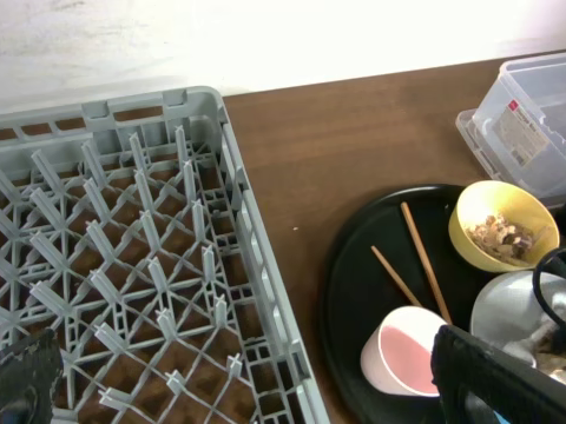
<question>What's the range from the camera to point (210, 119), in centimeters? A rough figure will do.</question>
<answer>About 50 centimeters.</answer>
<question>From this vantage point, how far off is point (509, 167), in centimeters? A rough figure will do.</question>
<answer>About 57 centimeters.</answer>
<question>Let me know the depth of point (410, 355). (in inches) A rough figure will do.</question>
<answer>About 14 inches.</answer>
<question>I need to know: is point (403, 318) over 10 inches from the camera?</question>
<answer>Yes.</answer>
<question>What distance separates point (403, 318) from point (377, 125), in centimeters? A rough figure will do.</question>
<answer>About 35 centimeters.</answer>
